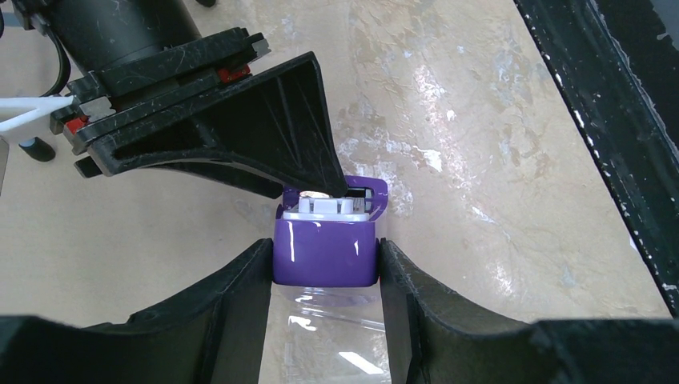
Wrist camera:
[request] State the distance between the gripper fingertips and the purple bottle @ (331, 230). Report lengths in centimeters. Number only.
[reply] 2.5
